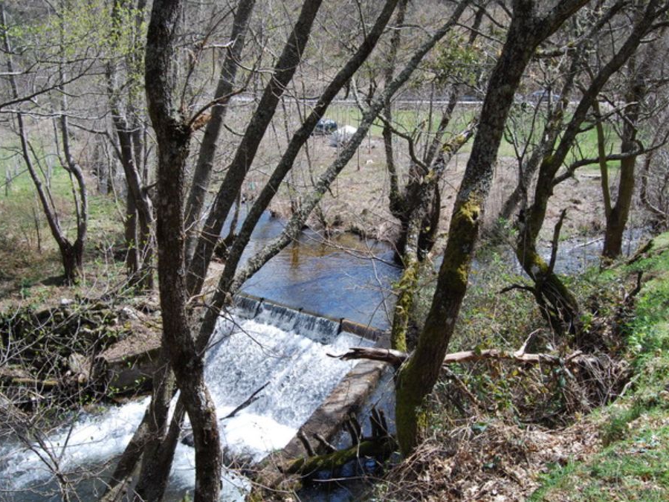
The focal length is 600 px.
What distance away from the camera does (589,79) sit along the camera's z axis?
1199 cm

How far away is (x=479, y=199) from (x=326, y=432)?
4.45 metres

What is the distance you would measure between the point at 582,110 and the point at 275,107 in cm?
378

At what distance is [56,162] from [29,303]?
12.9m

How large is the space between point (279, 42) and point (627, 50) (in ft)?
15.4

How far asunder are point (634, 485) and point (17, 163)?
20549mm

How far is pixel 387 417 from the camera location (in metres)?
8.32

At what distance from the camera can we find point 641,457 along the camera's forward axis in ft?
13.8

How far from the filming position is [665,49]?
12.7m

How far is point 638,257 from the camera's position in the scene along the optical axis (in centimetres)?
1034

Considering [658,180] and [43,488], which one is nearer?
[43,488]

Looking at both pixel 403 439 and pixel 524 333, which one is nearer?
pixel 403 439

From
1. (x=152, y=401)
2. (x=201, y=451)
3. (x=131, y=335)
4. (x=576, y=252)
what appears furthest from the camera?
(x=576, y=252)

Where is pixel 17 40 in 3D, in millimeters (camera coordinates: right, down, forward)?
(-6058, -4019, 11329)

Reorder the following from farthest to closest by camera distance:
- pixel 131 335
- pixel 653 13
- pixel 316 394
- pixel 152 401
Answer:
pixel 131 335 > pixel 316 394 > pixel 653 13 > pixel 152 401

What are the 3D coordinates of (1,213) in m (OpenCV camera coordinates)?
(-9.02, -1.03, 16.07)

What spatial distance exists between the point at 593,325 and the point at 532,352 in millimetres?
752

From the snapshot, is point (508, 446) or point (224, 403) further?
point (224, 403)

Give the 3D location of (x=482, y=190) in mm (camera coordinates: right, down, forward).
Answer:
(1083, -448, 4448)

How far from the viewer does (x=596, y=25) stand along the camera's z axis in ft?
23.2

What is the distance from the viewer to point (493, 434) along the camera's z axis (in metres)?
5.26

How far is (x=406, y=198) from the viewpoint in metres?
15.0

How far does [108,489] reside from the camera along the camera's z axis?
6.15 meters
